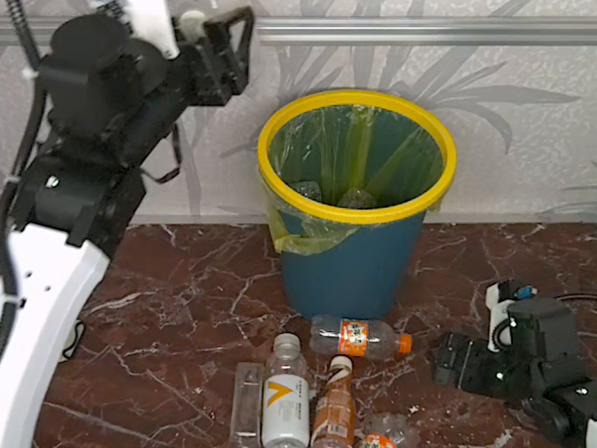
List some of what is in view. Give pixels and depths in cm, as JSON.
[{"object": "orange liquid bottle", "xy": [334, 412], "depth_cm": 92.0}]
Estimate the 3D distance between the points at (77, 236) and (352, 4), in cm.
66.8
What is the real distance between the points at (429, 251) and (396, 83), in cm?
31.3
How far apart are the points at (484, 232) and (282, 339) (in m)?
0.47
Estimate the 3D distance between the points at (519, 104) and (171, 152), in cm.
71.7
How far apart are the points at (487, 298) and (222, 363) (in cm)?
42.5
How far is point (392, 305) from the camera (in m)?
1.12
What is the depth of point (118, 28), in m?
0.48
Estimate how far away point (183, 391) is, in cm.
101.3
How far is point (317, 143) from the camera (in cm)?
103.9
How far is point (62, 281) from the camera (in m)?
0.48
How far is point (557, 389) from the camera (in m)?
0.65
